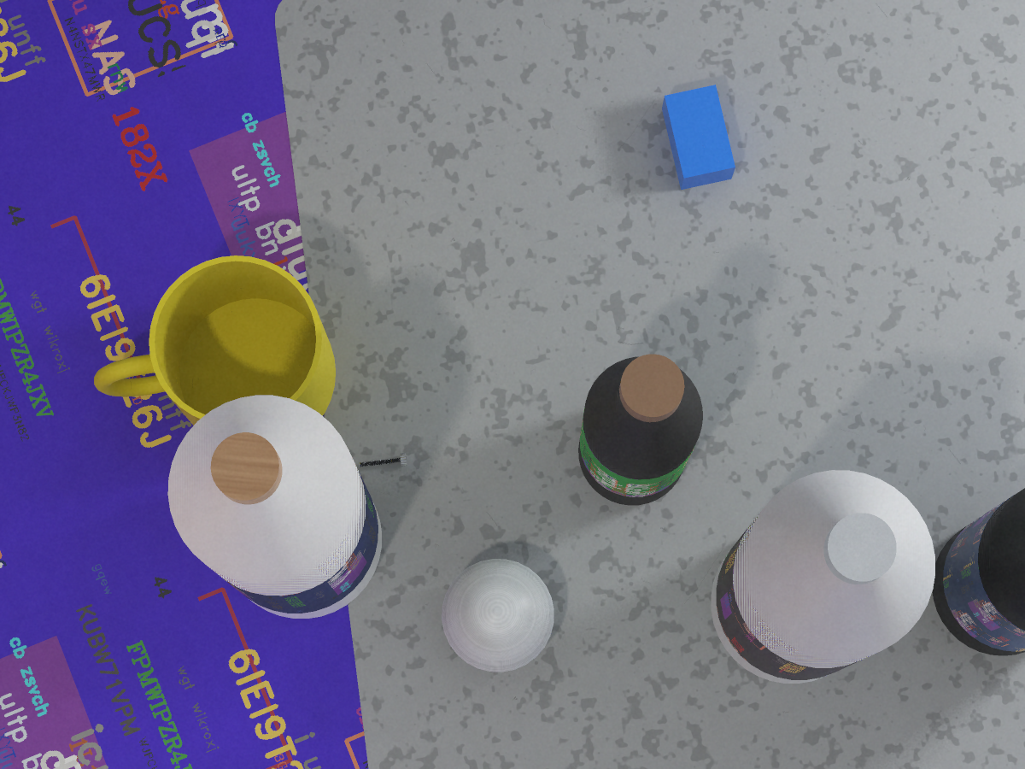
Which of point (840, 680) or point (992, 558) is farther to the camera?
point (840, 680)

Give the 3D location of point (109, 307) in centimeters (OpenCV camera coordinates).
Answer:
(-22.6, -4.3, 149.3)

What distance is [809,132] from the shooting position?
1508mm

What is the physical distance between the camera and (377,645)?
1462 millimetres

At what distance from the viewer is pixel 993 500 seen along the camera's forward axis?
1474mm

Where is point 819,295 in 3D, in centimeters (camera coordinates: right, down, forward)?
(17.2, -5.0, 149.3)

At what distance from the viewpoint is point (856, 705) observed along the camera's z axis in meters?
1.456

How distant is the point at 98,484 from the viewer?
4.847ft

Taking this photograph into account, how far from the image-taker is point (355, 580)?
4.609 feet

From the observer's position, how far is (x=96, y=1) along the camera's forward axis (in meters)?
1.522

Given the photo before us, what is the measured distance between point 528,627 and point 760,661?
125 millimetres

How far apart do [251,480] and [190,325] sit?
0.325 metres

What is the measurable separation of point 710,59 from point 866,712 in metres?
0.377

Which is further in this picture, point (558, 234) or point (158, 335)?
point (558, 234)

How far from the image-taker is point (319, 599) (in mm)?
1374

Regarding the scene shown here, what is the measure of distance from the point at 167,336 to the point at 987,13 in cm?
50.1

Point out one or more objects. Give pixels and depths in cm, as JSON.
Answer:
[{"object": "bottle", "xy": [823, 578], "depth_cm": 118.5}]
